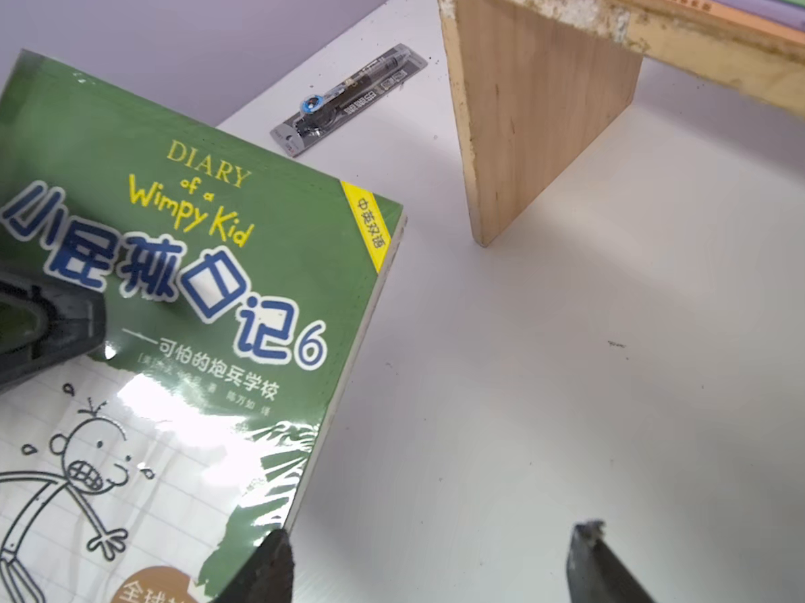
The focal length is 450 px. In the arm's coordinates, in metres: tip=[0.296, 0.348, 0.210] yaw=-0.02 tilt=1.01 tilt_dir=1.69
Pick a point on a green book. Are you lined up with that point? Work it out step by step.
Green book: at (25, 545)
Going straight down, the gripper lands at: (502, 574)
Error right in the image ≈ -0.157 m
Error up in the image ≈ 0.005 m
Image right, in the arm's axes = (cos(yaw), sin(yaw)) = (cos(-0.02), sin(-0.02)) = (1.000, -0.020)
Image up, in the arm's axes = (-sin(yaw), cos(yaw)) = (0.020, 1.000)
Move = error right · image right + error up · image up = -0.157 · (1.000, -0.020) + 0.005 · (0.020, 1.000) = (-0.157, 0.008) m
Target = tip + move = (0.296, 0.348) + (-0.157, 0.008) = (0.139, 0.356) m
Length of the move = √((-0.157)² + 0.008²) = 0.157 m
Lined up (within 0.02 m)? 0.157 ≥ 0.02, so no
